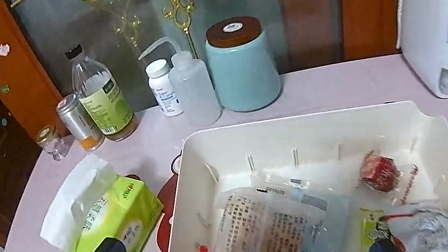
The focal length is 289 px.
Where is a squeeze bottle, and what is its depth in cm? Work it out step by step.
Position in the image: (195, 86)
Edges: (175, 96), (211, 82)
Apparent size = sqrt((211 - 175)^2 + (96 - 82)^2) = 39 px
Physical size: about 6.0 cm
Depth = focal length * physical size / apparent size = 289 * 6.0 / 39 = 44.5 cm
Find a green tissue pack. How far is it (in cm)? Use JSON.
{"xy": [106, 217], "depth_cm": 31.5}
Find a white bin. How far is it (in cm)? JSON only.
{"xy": [424, 124], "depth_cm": 31.8}
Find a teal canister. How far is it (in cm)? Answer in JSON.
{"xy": [242, 68], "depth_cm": 41.9}
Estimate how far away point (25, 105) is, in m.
0.521
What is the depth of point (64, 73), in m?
0.497
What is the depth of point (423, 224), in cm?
25.0
